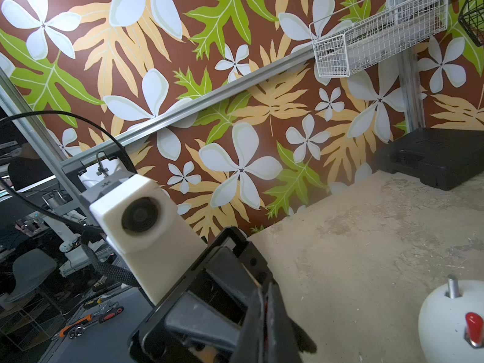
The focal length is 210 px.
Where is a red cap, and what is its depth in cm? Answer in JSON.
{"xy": [474, 321], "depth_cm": 17.0}
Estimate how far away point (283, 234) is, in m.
0.610
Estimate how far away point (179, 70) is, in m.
0.544
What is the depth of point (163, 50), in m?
0.526
